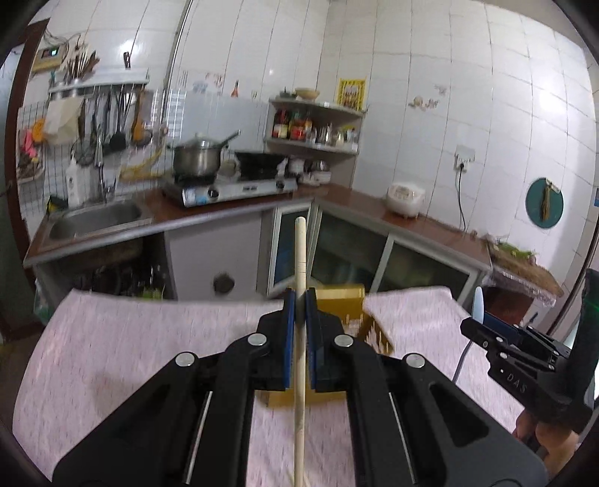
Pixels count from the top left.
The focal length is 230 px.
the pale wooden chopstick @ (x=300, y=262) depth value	13.6cm.
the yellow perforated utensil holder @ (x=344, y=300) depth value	29.4cm.
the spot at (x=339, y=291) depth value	29.6cm.
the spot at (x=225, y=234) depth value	108.8cm.
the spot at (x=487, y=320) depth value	17.0cm.
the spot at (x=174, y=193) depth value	92.6cm.
